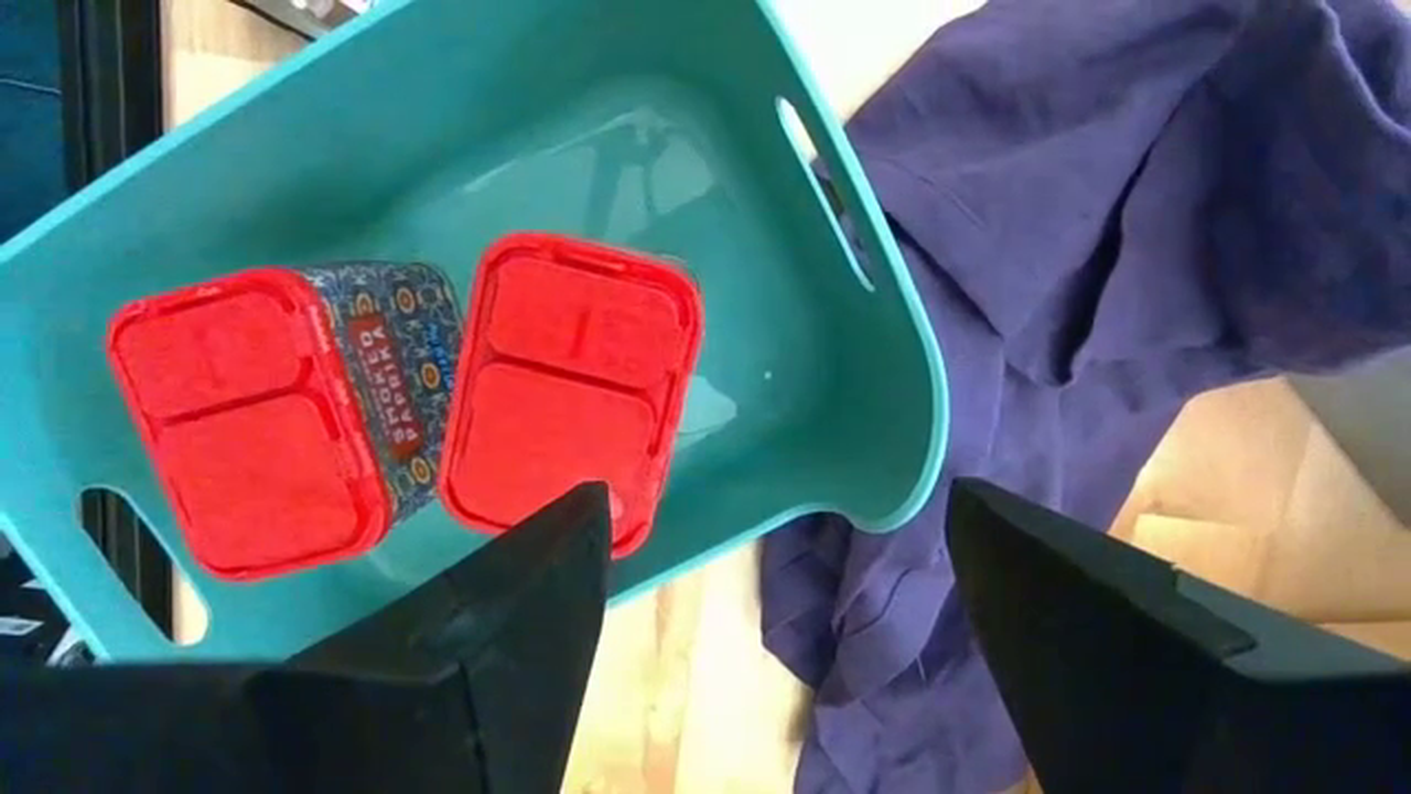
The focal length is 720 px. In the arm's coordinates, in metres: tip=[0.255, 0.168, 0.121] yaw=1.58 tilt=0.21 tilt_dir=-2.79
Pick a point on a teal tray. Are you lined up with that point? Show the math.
Teal tray: at (885, 331)
Going straight down, the gripper lands at: (763, 393)
Error right in the image ≈ 0.027 m
Error up in the image ≈ 0.024 m
Image right, in the arm's axes = (cos(yaw), sin(yaw)) = (cos(1.58), sin(1.58)) = (-0.009, 1.000)
Image up, in the arm's axes = (-sin(yaw), cos(yaw)) = (-1.000, -0.009)
Move = error right · image right + error up · image up = 0.027 · (-0.009, 1.000) + 0.024 · (-1.000, -0.009) = (-0.024, 0.027) m
Target = tip + move = (0.255, 0.168) + (-0.024, 0.027) = (0.231, 0.195) m
Distance to move = √((-0.024)² + 0.027²) = 0.036 m
Lined up (within 0.02 m)? 0.036 ≥ 0.02, so no
